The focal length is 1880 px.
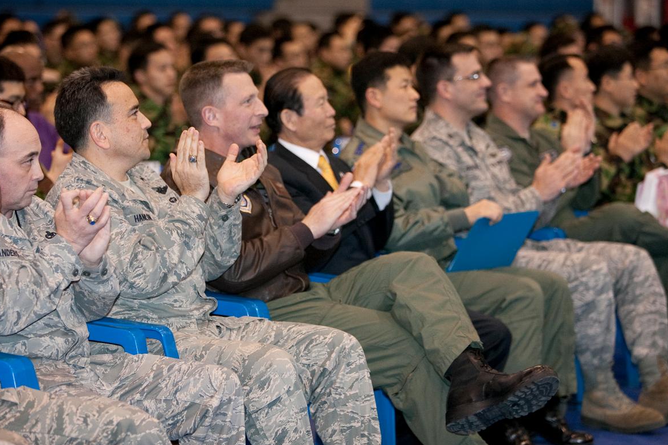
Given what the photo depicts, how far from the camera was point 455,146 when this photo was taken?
25.2 feet

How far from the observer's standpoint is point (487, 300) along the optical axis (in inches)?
259

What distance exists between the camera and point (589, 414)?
693 cm

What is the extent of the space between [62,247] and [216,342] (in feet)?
2.72

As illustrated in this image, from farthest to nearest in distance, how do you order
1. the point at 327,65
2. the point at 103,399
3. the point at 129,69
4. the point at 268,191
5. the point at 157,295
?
the point at 327,65
the point at 129,69
the point at 268,191
the point at 157,295
the point at 103,399

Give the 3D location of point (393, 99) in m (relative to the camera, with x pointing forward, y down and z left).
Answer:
(7.44, -0.49, -0.24)

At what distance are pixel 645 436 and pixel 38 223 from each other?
2.84m

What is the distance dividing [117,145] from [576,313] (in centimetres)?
260

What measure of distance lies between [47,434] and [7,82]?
2.75 m

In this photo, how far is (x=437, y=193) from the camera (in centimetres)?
717

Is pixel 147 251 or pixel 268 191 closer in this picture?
pixel 147 251

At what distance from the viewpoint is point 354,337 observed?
533cm

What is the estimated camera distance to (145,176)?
546 cm

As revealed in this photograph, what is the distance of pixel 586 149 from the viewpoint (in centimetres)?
823

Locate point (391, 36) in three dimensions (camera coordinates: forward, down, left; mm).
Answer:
(12901, -1281, -396)

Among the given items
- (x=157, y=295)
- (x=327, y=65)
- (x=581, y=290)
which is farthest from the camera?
(x=327, y=65)

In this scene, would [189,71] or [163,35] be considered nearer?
[189,71]

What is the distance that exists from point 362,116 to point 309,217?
2059 millimetres

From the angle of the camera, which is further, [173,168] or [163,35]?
[163,35]

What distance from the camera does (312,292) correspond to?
5.89 m

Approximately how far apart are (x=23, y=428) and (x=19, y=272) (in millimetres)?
423

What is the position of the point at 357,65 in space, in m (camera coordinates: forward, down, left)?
(7.74, -0.65, -0.10)

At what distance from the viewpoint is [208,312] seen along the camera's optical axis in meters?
5.34
